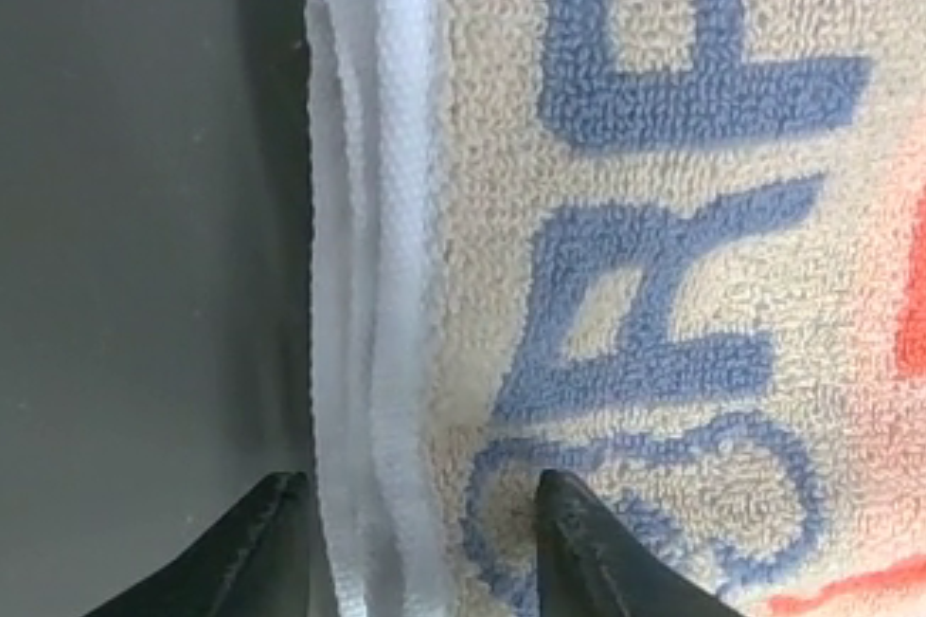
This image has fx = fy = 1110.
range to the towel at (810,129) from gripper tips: 68 mm
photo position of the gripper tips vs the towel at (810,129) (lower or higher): lower
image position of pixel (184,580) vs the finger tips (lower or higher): lower
